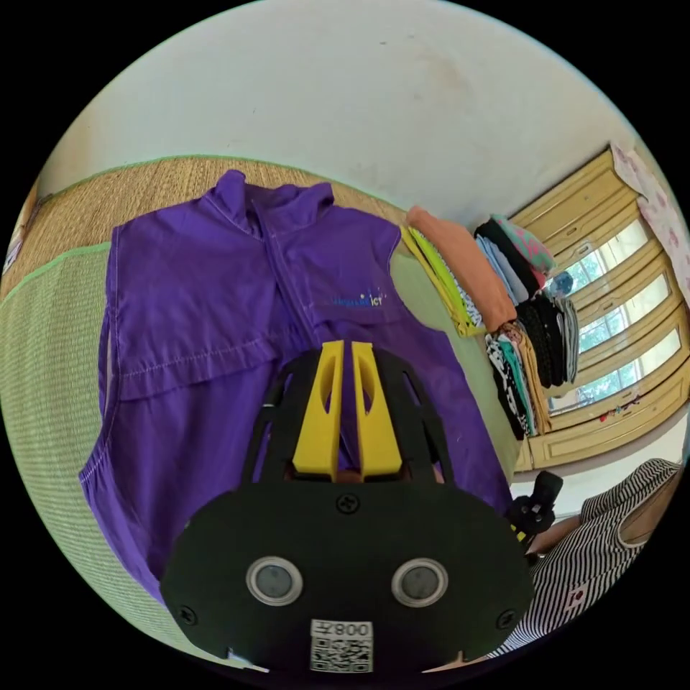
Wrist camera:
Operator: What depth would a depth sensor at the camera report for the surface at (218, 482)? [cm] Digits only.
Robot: 11.8
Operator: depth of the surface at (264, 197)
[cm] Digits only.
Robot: 23.6
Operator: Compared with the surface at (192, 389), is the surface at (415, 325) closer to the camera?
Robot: no
